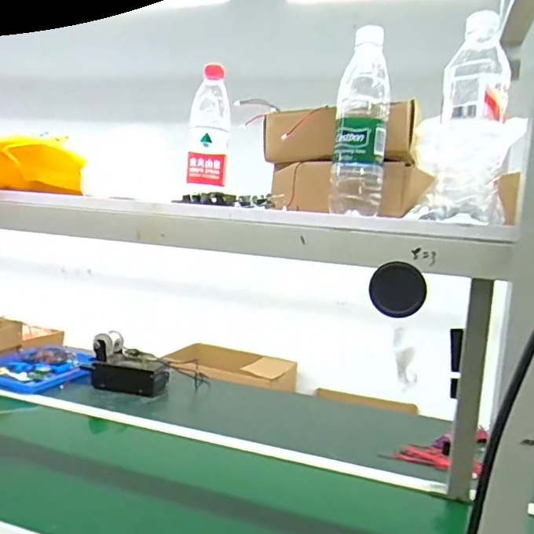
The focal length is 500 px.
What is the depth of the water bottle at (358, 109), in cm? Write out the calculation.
Endpoints: (370, 25), (353, 213)
Real size ~ 23.2 cm
Size in pixels = sqrt((370 - 353)**2 + (213 - 25)**2) = 189 px
Depth = focal length * real size / size in pixels = 500 * 23.2 / 189 = 61.4 cm
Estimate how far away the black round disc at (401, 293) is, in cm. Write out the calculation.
Endpoints: (368, 290), (427, 290)
Real size ~ 6.6 cm
Size in pixels = 427 - 368 = 59 px
Depth = focal length * real size / size in pixels = 500 * 6.6 / 59 = 55.9 cm
